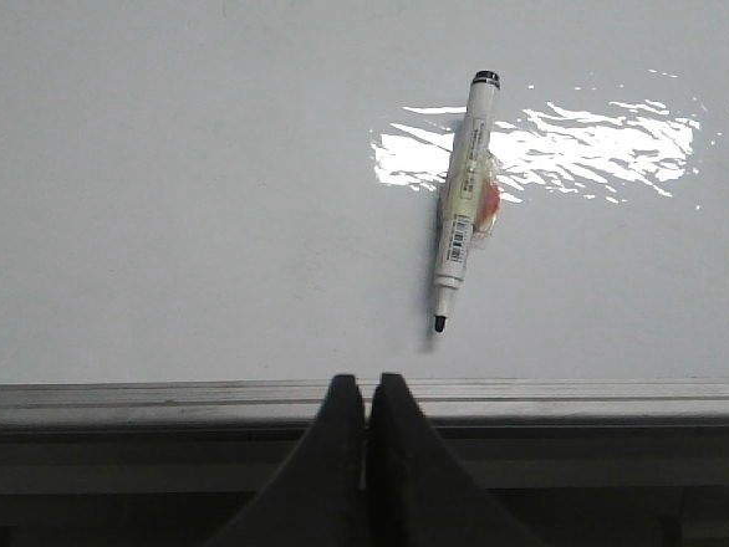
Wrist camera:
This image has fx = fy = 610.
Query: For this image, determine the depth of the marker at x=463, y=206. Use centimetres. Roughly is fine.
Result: About 30 centimetres.
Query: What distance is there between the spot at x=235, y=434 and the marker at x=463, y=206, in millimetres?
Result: About 151 millimetres.
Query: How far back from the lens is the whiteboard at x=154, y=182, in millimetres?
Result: About 319 millimetres.
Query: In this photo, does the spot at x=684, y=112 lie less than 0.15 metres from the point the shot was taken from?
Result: No.
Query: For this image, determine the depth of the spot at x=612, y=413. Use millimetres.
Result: About 294 millimetres.
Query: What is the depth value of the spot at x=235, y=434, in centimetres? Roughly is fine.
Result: About 29 centimetres.
